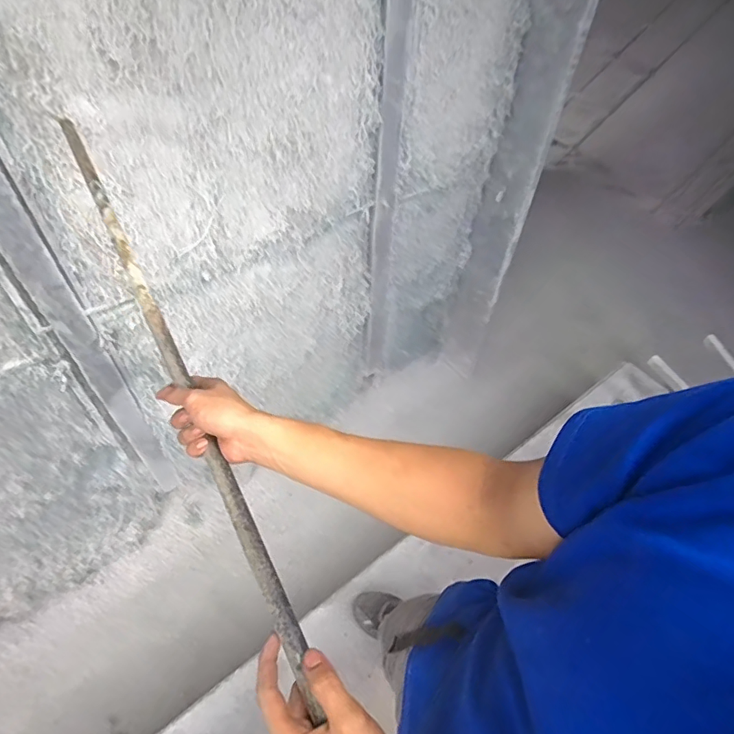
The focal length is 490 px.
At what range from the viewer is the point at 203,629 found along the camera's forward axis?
2.040 metres

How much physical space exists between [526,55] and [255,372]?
1.483m

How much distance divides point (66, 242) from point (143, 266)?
217 millimetres

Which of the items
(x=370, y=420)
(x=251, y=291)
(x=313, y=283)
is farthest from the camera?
(x=370, y=420)

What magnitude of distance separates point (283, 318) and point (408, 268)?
2.188 feet

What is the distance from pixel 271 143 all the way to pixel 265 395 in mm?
1051

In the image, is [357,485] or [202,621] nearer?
[357,485]

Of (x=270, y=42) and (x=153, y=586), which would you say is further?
(x=153, y=586)

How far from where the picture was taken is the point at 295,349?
2061 mm

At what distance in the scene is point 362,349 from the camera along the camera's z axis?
2.402 meters

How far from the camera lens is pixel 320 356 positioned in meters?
2.212

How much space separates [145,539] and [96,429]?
0.724 metres

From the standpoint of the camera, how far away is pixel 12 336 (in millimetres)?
1252

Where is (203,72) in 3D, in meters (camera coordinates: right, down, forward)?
(-0.388, -0.696, 1.180)

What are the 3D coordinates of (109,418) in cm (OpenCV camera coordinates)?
(-88.4, 17.7, 167.7)

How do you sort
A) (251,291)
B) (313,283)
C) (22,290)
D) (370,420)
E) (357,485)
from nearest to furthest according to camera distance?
(357,485) → (22,290) → (251,291) → (313,283) → (370,420)

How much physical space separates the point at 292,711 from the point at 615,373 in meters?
1.930

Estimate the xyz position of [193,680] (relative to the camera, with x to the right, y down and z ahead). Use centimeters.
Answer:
(-69.7, 125.3, 193.8)

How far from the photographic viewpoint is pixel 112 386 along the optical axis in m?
1.595

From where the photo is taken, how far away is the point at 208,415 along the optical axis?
0.496 meters

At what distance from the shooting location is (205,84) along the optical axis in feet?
3.931

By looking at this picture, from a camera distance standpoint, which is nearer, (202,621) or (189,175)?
(189,175)

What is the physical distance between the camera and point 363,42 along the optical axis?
1.392m
